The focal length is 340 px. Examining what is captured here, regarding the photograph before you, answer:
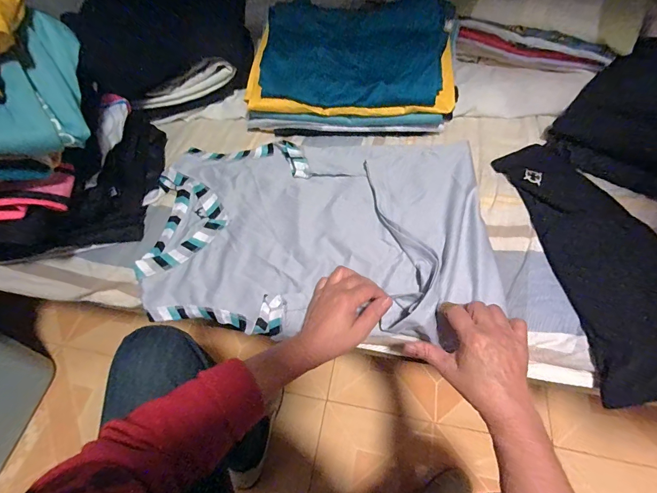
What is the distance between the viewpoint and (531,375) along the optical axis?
45.0 cm

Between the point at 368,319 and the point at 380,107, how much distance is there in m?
0.364

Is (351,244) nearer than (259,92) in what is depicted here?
Yes

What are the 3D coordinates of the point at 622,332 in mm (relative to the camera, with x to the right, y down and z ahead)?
(359, 105, 414)

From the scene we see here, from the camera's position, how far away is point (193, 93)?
65.4 cm

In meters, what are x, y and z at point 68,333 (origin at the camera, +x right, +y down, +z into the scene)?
(-0.706, 0.236, 0.931)

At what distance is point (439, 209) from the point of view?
0.509 metres

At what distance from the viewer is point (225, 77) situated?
655mm

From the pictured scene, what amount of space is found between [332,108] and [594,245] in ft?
1.449

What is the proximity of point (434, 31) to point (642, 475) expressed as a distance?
97.1 centimetres

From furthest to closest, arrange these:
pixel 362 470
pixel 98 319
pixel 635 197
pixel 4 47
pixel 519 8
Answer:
pixel 98 319 → pixel 362 470 → pixel 519 8 → pixel 635 197 → pixel 4 47

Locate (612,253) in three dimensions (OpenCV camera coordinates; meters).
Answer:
(0.369, 0.009, 0.440)

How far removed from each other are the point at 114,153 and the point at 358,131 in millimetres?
402

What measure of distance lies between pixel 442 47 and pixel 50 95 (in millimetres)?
572

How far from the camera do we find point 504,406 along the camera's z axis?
0.331 metres

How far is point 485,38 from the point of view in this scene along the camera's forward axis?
2.105 feet

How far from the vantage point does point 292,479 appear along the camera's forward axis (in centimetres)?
71.9

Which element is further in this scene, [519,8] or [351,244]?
[519,8]

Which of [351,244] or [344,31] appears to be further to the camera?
[344,31]

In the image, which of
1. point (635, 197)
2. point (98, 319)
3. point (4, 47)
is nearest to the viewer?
point (4, 47)

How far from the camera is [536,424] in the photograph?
1.075ft

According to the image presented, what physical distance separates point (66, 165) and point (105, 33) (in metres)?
0.259

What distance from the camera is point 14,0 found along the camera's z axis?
0.393 meters
